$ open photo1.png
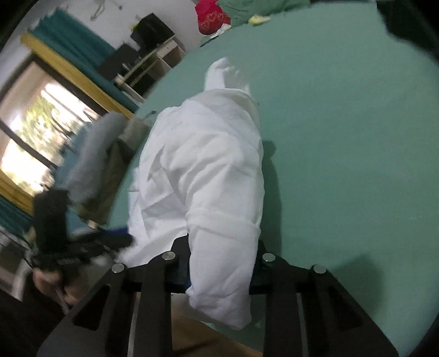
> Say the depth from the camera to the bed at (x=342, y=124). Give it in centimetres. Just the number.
12.8
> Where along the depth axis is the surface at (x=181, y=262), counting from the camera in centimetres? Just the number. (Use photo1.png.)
7.7
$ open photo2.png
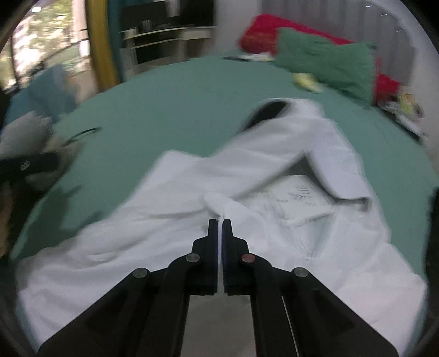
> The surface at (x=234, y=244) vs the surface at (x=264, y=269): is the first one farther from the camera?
yes
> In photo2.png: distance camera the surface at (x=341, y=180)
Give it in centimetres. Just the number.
21.9
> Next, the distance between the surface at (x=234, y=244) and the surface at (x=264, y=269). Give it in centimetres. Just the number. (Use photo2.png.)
2.6
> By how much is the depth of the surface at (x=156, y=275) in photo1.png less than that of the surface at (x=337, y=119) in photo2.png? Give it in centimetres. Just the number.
35.5
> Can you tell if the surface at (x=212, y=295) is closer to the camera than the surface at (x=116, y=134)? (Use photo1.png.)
yes
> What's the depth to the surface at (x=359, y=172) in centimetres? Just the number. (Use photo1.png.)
10.2
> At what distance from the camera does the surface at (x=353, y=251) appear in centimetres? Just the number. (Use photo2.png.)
15.9
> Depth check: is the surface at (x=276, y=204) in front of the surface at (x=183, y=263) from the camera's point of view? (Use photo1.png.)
no
